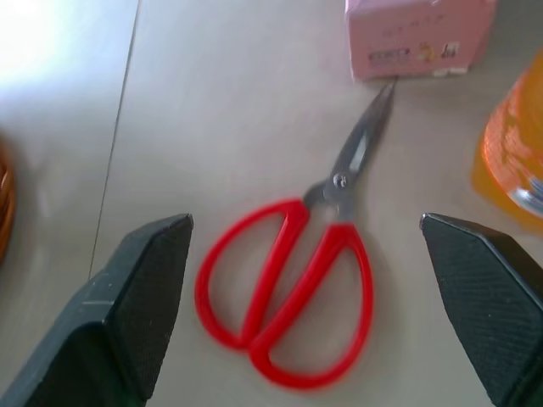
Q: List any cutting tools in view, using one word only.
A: Scissors
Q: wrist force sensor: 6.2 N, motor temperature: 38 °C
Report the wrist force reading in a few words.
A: 6.2 N
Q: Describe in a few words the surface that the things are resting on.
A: A smooth, pale grey surface
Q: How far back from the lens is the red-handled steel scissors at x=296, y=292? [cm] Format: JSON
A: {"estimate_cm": 15.4}
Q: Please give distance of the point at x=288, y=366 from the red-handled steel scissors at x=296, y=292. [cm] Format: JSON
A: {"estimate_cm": 3.4}
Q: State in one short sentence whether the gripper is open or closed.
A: The gripper is open.
